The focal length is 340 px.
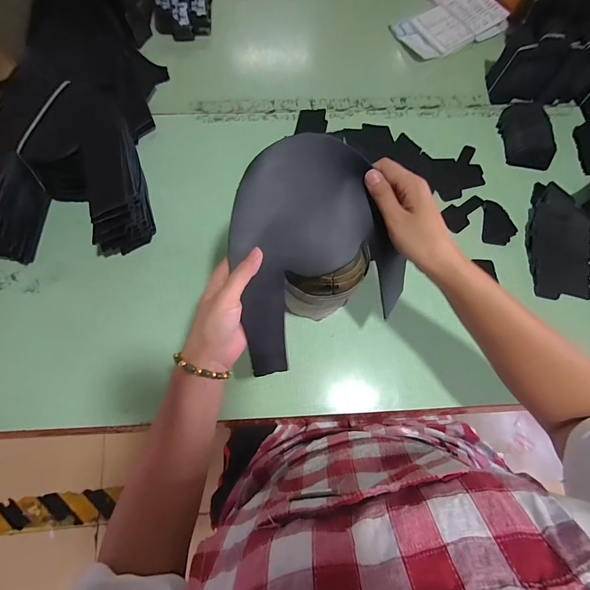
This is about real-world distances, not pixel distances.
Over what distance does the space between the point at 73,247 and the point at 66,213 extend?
0.058 meters

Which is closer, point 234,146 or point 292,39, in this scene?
point 234,146

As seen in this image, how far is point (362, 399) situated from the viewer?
480 millimetres

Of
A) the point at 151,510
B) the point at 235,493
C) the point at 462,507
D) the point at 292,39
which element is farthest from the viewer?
the point at 292,39

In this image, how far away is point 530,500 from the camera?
20.8 centimetres

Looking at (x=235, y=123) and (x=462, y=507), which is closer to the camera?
(x=462, y=507)

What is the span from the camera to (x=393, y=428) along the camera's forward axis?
0.457 meters

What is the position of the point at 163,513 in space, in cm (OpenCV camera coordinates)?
(-11.6, 19.1, 29.6)

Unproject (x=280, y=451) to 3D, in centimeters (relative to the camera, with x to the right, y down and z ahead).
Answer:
(-1.9, 20.6, 44.5)

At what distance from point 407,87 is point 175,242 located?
51.6cm

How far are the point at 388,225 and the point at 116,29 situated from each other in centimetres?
60.7

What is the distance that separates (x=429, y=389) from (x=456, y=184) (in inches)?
13.78

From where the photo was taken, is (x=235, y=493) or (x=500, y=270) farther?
(x=500, y=270)

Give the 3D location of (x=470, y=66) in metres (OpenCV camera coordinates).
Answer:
(0.339, -0.442, 0.653)

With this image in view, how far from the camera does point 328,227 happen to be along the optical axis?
35.9 centimetres

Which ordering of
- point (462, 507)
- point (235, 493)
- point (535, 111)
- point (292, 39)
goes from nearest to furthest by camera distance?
1. point (462, 507)
2. point (235, 493)
3. point (535, 111)
4. point (292, 39)

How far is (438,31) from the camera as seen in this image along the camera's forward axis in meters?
0.667

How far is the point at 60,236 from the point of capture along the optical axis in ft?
1.736

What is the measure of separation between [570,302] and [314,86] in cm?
57.1

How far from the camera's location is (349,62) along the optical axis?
65.5 cm

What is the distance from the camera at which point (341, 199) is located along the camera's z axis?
0.352 meters

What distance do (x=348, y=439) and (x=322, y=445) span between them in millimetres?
33

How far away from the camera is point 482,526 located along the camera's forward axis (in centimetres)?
19.8
